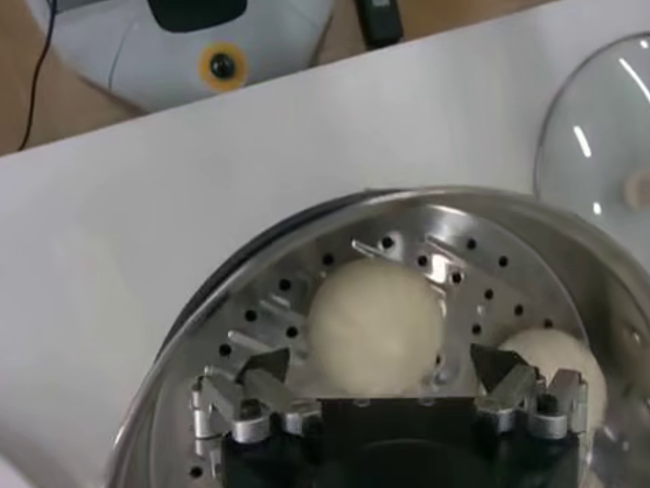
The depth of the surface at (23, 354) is 37 centimeters.
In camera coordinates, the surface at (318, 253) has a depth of 25 centimeters.
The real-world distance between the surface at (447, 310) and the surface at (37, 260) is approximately 32 centimeters.
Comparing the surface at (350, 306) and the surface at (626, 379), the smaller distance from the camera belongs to the surface at (350, 306).
